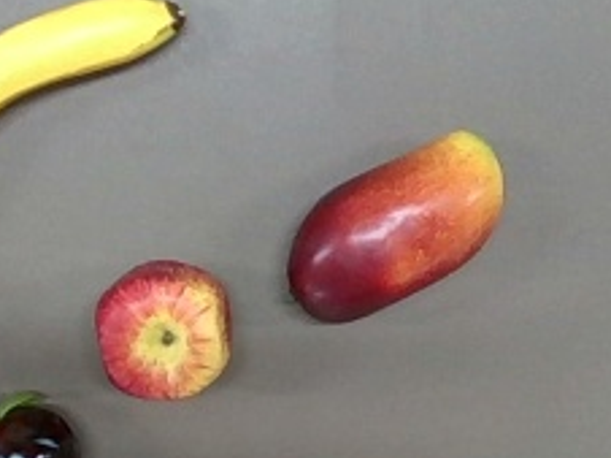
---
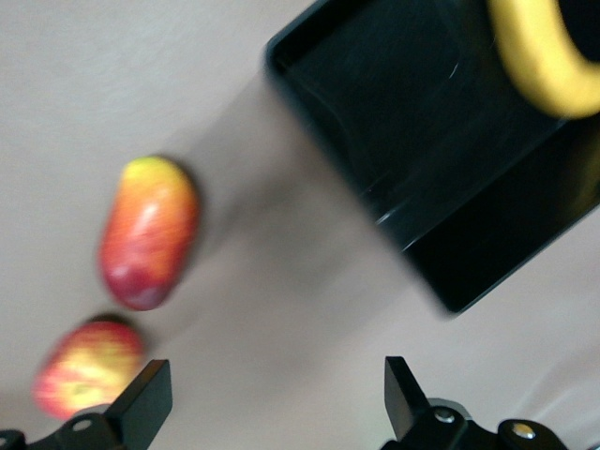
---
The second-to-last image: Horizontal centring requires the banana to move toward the right.
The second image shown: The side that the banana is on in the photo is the right.
